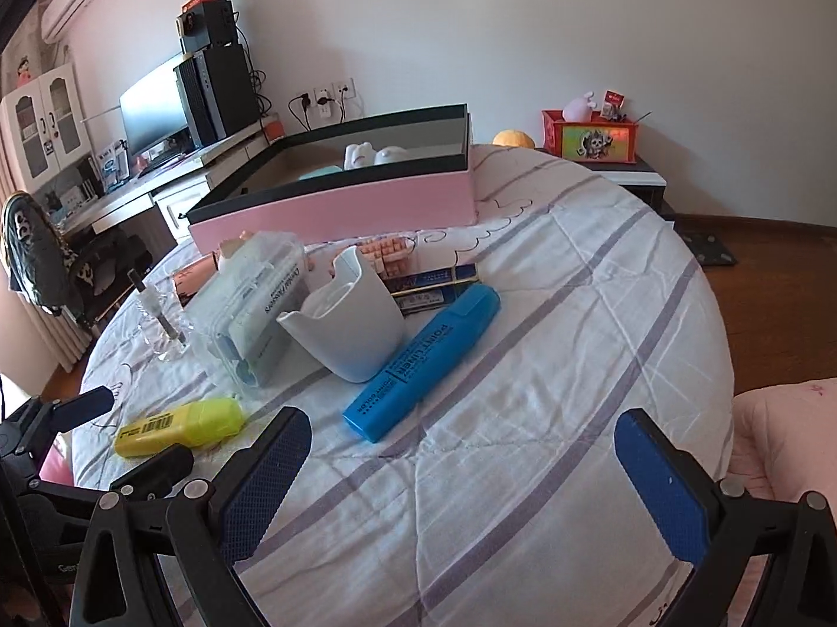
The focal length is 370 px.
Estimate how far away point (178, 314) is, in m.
0.247
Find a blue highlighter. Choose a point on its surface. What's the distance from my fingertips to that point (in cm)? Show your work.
Where the fingertips would meet: pixel (462, 409), depth ≈ 12.9 cm
Blue highlighter: pixel (455, 329), depth ≈ 18.0 cm
Ahead = object depth - fingertip depth = 18.0 - 12.9 = 5.1 cm
Right of the fingertips ≈ -0.3 cm
Down from the fingertips ≈ -2.7 cm
Total distance = √(ahead² + right² + down²) = √(5.1² + (-0.3)² + (-2.7)²) = 5.8 cm
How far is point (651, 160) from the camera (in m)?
1.359
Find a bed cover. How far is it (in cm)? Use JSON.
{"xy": [491, 537], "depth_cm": 11.3}
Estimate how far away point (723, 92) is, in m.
1.080
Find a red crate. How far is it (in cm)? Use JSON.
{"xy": [600, 140], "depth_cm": 113.8}
